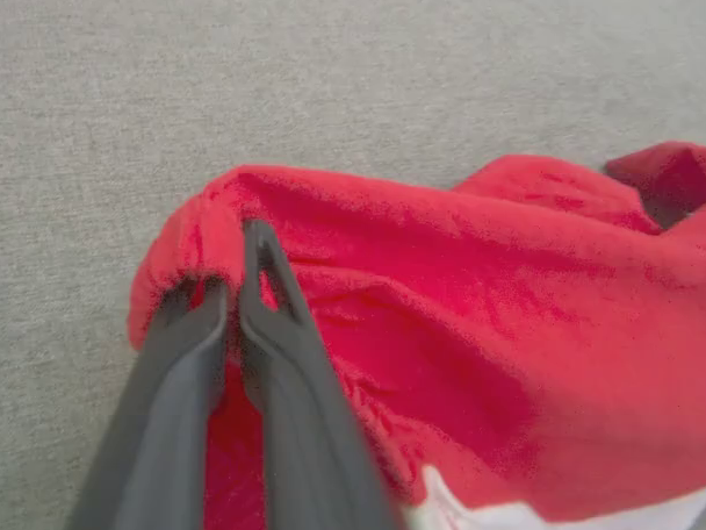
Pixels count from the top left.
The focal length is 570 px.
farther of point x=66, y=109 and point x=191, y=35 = point x=191, y=35
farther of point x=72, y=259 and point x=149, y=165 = point x=149, y=165
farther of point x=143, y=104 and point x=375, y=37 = point x=375, y=37
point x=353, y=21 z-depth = 286 mm
